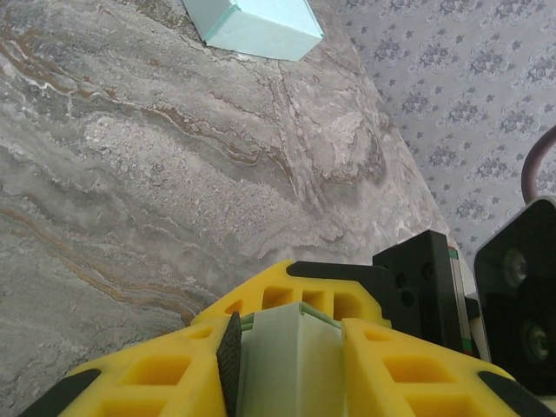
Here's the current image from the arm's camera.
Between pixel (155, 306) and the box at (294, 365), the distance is 4.3 inches.
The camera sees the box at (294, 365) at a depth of 3.0 inches.
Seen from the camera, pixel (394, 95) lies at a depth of 25.7 inches.
